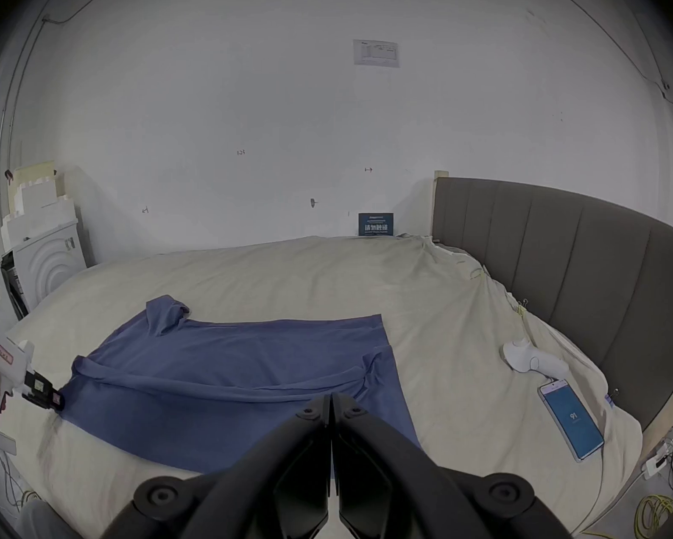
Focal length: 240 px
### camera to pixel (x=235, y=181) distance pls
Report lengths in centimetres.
108.7 cm

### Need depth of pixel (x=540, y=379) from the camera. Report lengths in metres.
0.282 m

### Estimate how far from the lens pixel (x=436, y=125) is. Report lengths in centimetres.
102.2 cm

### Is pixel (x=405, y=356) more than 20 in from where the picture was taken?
No

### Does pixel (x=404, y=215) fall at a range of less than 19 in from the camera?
No

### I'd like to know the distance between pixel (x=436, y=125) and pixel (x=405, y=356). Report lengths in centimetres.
115.5 cm

